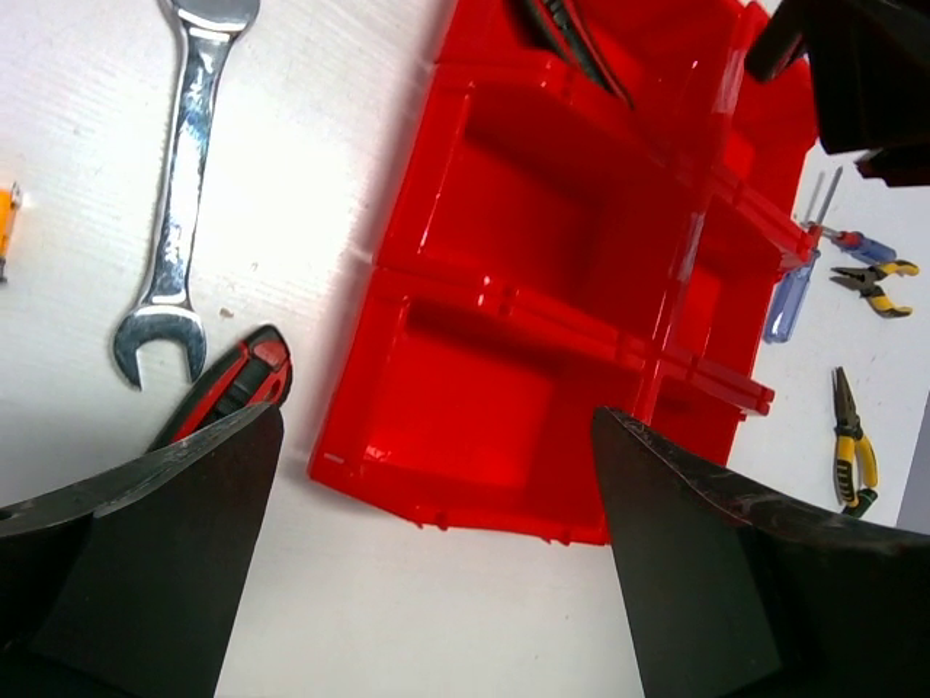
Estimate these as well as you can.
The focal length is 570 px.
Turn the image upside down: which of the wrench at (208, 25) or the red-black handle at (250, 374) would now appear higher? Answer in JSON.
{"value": "the red-black handle"}
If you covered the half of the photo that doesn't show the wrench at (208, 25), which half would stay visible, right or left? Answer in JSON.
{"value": "left"}
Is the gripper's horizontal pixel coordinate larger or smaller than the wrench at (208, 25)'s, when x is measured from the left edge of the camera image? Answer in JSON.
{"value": "larger"}
